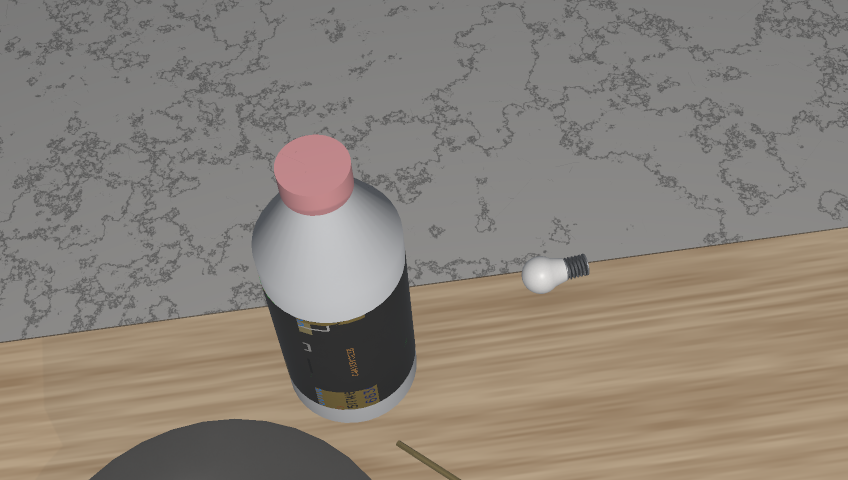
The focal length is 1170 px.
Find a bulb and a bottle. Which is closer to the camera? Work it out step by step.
Bulb: at (552, 272), depth ≈ 59.5 cm
Bottle: at (336, 283), depth ≈ 47.3 cm
Depths: 47.3 < 59.5
Answer: bottle
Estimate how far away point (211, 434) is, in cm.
55.7
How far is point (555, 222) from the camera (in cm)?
144.3
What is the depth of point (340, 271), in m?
0.471
